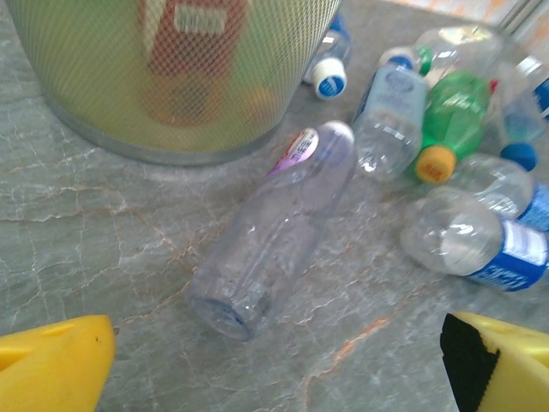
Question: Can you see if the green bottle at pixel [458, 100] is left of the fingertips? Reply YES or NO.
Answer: NO

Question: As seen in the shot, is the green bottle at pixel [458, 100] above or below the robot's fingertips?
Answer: Above

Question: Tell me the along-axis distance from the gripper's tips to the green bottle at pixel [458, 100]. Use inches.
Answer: 10.4 inches

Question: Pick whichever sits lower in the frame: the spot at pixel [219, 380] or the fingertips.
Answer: The spot at pixel [219, 380]

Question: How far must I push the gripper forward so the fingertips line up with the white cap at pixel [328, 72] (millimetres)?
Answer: 265 millimetres

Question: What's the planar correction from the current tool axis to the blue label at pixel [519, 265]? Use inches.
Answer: Right by 6.7 inches and down by 2.6 inches

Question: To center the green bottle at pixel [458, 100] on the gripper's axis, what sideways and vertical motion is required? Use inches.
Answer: Right by 6.8 inches and up by 0.9 inches

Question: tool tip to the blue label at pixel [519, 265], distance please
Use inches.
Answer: 8.7 inches

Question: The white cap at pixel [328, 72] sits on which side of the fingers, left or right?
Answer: Right

